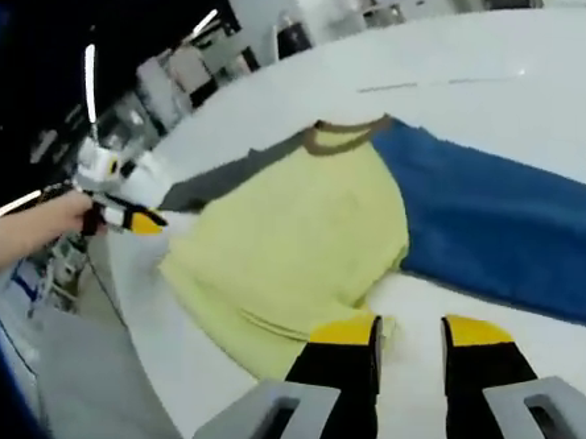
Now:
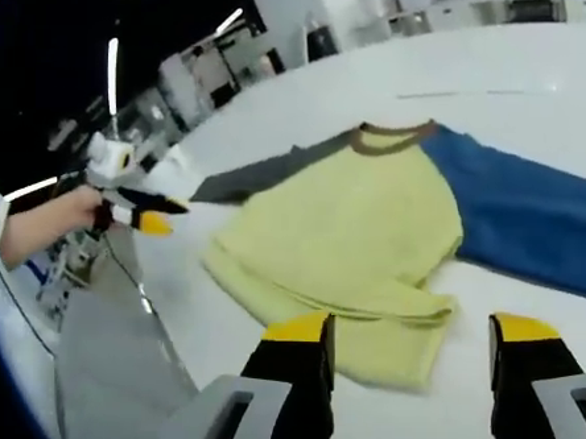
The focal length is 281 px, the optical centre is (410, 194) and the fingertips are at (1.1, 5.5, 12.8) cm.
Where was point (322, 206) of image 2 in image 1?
[271, 213]
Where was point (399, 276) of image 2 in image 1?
[337, 291]
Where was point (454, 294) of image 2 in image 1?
[394, 314]
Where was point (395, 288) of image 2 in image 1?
[332, 306]
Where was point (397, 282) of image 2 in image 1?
[335, 299]
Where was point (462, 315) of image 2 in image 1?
[403, 336]
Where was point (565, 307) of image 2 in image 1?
[525, 326]
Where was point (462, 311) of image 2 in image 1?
[403, 332]
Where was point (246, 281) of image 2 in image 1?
[201, 297]
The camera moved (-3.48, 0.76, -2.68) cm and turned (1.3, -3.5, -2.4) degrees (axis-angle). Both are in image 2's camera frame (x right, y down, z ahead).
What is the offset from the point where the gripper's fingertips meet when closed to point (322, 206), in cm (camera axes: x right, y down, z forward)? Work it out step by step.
Same point in image 1: (271, 213)
Lens distortion: too large to triangulate
Depth: about 33.5 cm
Right of the camera: about -10.8 cm
Down from the camera: about 1.5 cm
Offset = (right, down, depth) - fingertips = (-10.8, 1.5, 33.5) - (1.1, 5.5, 12.8) = (-11.9, -4.0, 20.7) cm
Would the fingertips close on that exact spot? no
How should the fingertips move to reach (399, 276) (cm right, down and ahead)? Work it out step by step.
Same point in image 1: (337, 291)
Lens distortion: small
Without the rotation = (337, 291) rotated by (-1.3, 3.5, 2.4) degrees = (350, 294)
Disparity in x = 350 - 399 = -49 px
Pixels from centre = 350 - 410 = -60 px
Depth = (focal length * move right - pixels from centre * move ahead) / disparity = (281 * (-3.48) - (-60) * (-2.68)) / (-49) = (-977.88 - 160.8) / (-49) = -1138.68 / (-49) = 23.2 cm
Right of the camera: about -1.0 cm
Down from the camera: about 7.0 cm
Offset = (right, down, depth) - fingertips = (-1.0, 7.0, 23.2) - (1.1, 5.5, 12.8) = (-2.1, 1.5, 10.4) cm
Would the fingertips close on that exact spot? no
